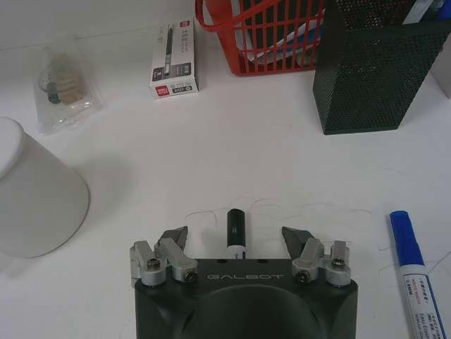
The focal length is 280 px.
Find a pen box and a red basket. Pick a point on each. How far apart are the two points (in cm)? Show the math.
Pen box: pixel (175, 59), depth ≈ 35.7 cm
Red basket: pixel (262, 36), depth ≈ 29.8 cm
Gap across the image ≈ 10.5 cm
Depth gap = 35.7 - 29.8 = 5.9 cm
Distance = √(gap across the image² + depth gap²) = √(10.5² + 5.9²) = 12.0 cm
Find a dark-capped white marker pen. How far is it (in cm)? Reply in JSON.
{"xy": [236, 227], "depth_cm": 22.3}
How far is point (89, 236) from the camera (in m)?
0.256
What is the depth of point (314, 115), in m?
0.299
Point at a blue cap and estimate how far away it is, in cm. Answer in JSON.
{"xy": [410, 260], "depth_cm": 19.3}
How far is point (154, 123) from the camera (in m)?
0.329
